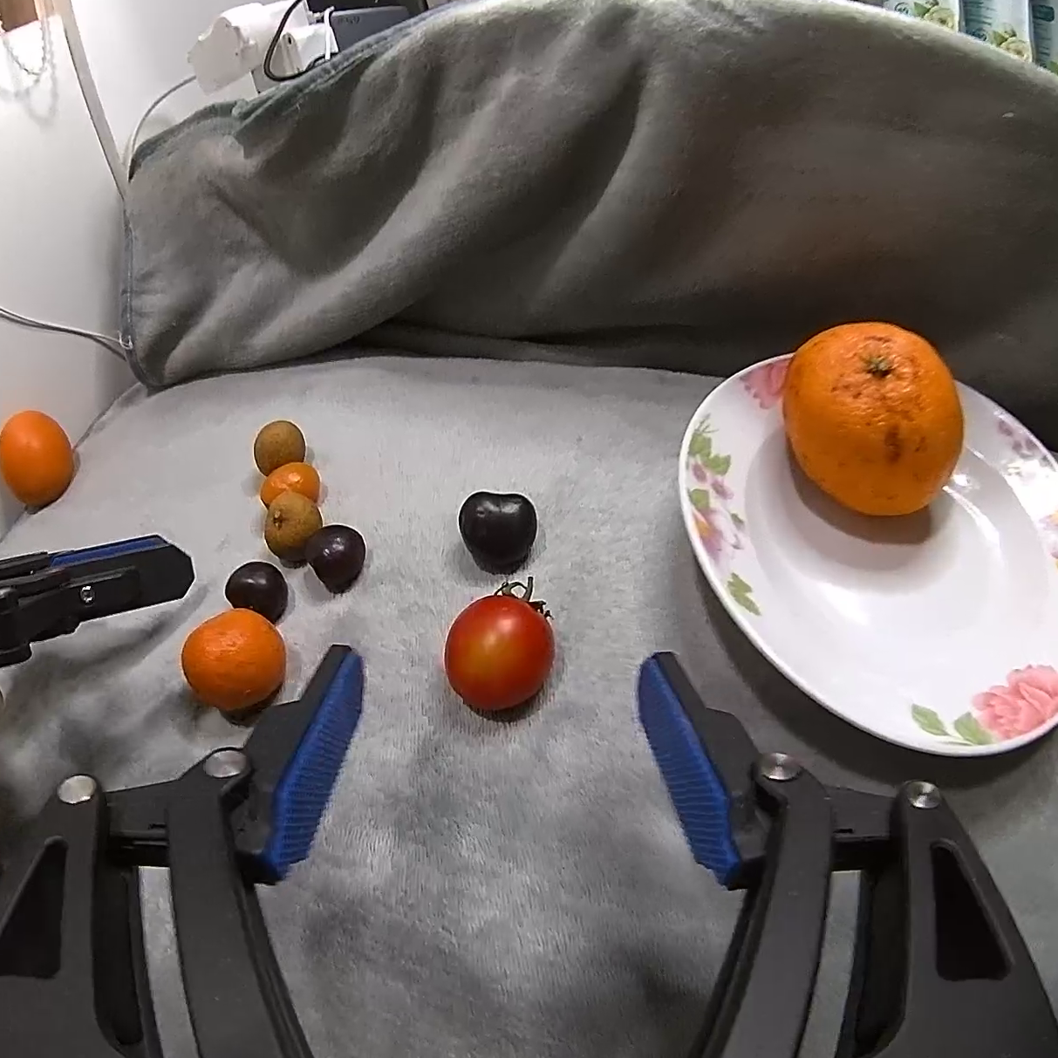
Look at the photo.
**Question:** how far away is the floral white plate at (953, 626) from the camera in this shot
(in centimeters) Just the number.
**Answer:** 13.2

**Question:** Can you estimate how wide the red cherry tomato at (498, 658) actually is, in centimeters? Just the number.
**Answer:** 3.3

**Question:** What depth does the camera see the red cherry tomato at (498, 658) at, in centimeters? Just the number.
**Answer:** 14.5

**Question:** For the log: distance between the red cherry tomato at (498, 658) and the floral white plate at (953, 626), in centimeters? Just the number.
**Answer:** 15.7

